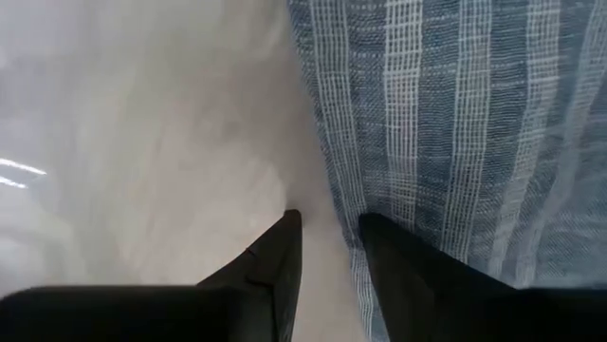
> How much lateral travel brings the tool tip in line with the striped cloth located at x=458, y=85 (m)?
0.031 m to the right
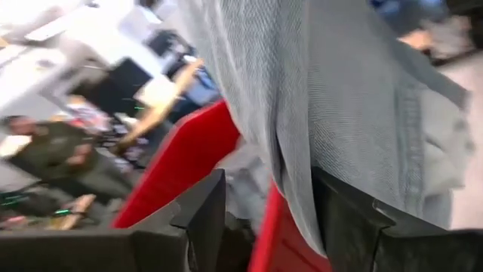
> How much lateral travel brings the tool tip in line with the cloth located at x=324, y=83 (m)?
0.026 m to the right
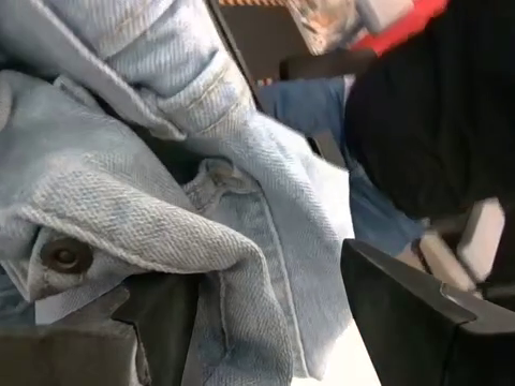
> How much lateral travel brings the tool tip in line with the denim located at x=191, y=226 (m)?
0.021 m to the left
